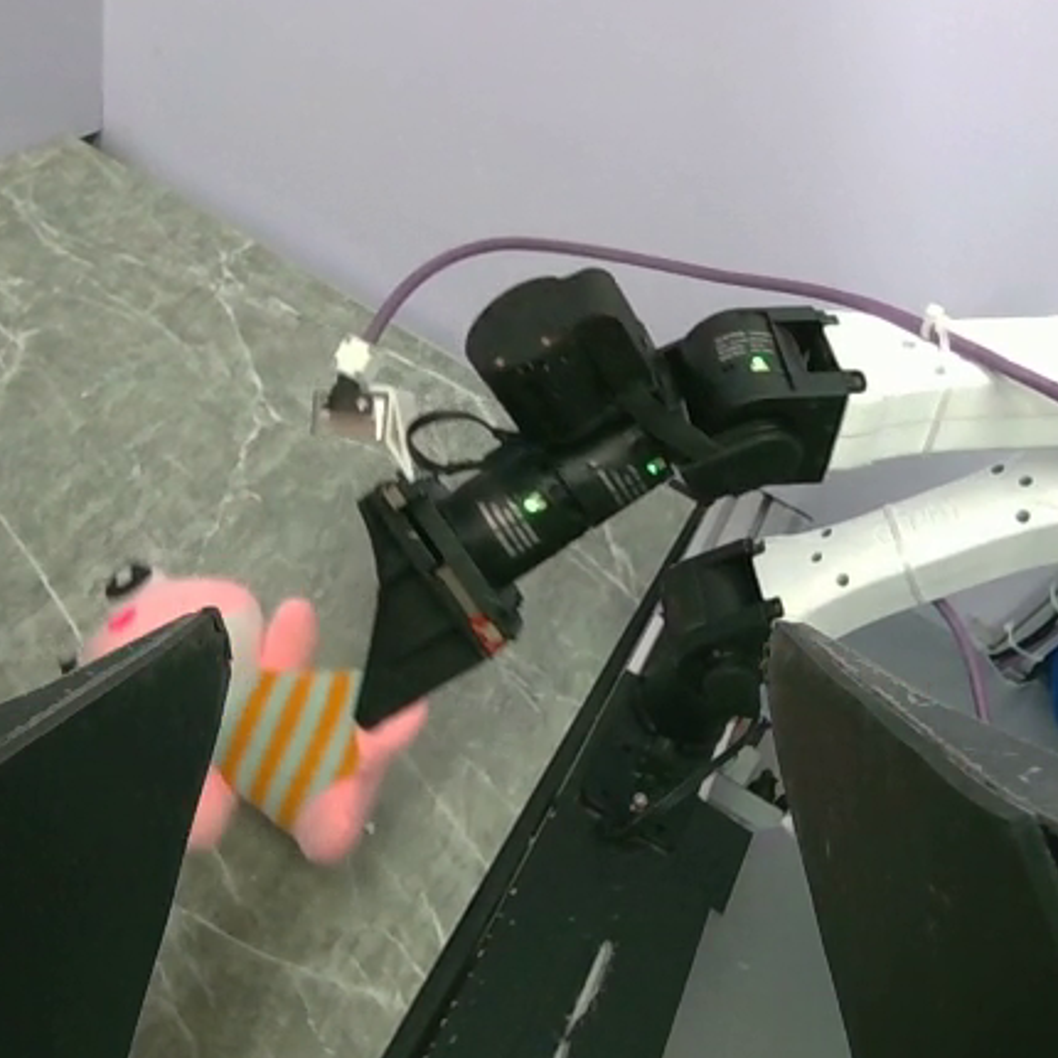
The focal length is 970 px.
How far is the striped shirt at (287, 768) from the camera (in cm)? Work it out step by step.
Physical size ~ 8.0 cm
Endpoints: (287, 672), (287, 830)
Apparent size = 830 - 672 = 158 px
Distance = focal length * physical size / apparent size = 970 * 8.0 / 158 = 49.1 cm
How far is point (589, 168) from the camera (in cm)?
77.9
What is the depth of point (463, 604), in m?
0.456
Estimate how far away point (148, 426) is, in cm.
71.2
